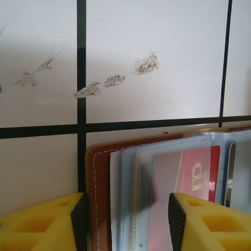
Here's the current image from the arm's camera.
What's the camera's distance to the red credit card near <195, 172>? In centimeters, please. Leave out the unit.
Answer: 11.4
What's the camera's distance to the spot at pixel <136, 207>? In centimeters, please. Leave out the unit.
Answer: 9.4
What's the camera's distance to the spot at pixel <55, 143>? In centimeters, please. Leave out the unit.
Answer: 8.4
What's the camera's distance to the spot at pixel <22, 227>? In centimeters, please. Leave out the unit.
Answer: 6.6
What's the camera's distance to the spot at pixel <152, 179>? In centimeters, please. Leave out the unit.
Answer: 9.7
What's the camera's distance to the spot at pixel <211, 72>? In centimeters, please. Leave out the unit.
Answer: 13.1
